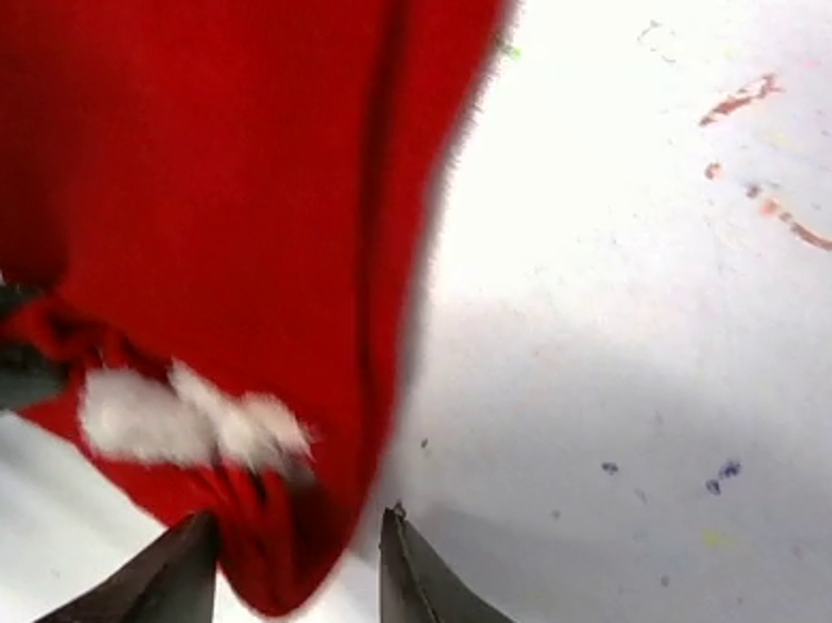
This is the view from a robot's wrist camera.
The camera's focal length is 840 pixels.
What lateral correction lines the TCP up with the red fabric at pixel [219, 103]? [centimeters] Left 1.0 centimeters
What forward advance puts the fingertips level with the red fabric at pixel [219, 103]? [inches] Approx. 1.3 inches
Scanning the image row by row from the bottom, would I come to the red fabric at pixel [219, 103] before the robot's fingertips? No
